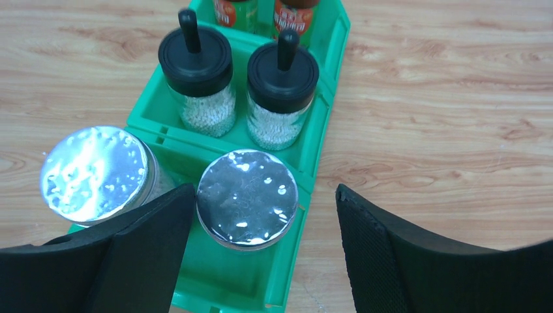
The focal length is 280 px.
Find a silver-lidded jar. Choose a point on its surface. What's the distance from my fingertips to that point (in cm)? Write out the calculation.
Where the fingertips would meet: at (262, 191), depth ≈ 14.9 cm
Silver-lidded jar: at (246, 187), depth ≈ 15.5 cm
Forward = object depth - fingertip depth = 15.5 - 14.9 = 0.6 cm
Right of the fingertips ≈ -0.9 cm
Down from the fingertips ≈ -0.1 cm
Total distance = √(forward² + right² + down²) = √(0.6² + (-0.9)² + (-0.1)²) = 1.1 cm
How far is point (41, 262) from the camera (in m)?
0.055
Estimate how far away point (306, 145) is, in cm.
28.8
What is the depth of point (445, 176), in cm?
33.7
